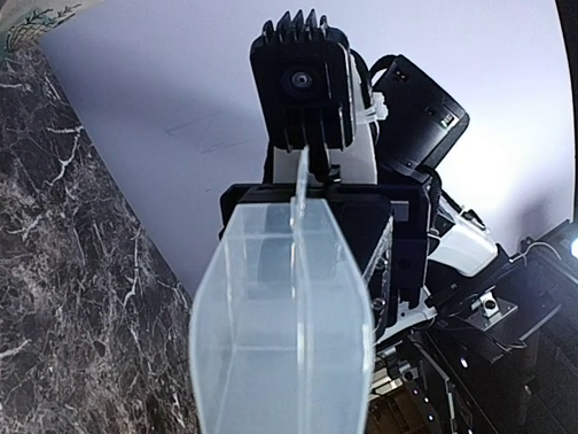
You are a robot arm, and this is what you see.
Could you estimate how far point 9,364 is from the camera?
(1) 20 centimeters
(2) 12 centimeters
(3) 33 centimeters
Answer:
1
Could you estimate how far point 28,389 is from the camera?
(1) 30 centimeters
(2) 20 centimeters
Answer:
2
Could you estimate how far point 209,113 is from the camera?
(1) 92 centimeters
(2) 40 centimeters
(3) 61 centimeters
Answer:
3
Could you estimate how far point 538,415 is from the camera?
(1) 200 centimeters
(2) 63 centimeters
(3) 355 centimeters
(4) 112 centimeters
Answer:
3
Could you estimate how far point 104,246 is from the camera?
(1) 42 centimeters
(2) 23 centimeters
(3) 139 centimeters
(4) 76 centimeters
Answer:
1
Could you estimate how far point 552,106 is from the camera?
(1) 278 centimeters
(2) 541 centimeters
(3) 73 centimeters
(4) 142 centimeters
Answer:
3
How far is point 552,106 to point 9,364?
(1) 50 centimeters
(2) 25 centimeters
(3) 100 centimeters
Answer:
3
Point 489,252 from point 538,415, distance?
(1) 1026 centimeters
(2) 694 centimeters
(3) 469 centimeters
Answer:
3
